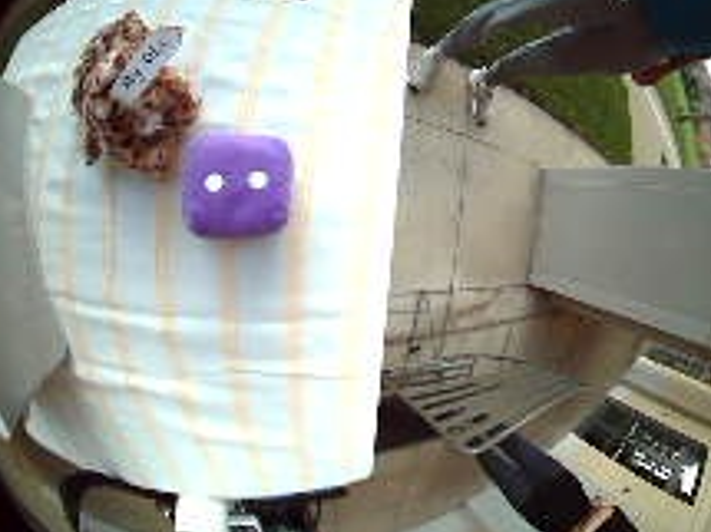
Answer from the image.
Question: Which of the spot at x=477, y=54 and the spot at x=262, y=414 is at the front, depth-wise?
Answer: The spot at x=262, y=414

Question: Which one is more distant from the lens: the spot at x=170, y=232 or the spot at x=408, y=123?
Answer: The spot at x=408, y=123

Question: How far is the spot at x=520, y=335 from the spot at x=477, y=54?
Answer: About 1813 millimeters

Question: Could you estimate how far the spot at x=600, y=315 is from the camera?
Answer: About 1051 millimeters

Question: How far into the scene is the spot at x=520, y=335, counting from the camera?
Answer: About 1521 millimeters

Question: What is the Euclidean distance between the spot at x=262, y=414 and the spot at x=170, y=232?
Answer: About 216 millimeters

